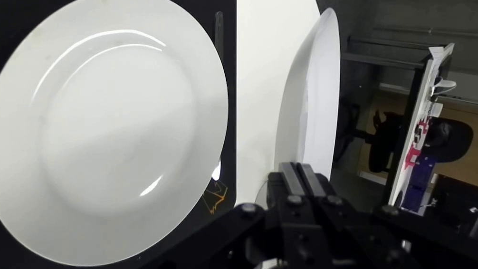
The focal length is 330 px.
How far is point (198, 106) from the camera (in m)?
0.357
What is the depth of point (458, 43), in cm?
268.3
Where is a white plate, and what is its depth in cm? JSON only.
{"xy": [106, 113], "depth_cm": 28.0}
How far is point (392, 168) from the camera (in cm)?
209.6
